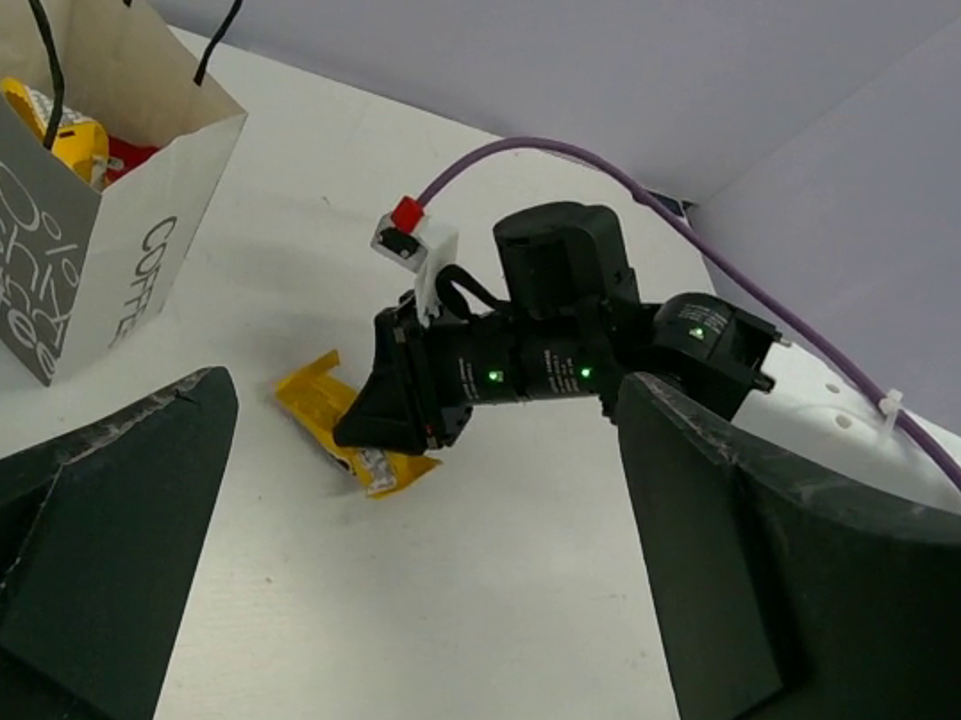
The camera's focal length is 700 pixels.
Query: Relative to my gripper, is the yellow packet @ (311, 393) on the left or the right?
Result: left
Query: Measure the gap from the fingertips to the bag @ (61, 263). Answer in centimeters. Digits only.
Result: 28.5
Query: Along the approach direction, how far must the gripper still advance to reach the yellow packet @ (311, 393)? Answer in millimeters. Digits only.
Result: 204
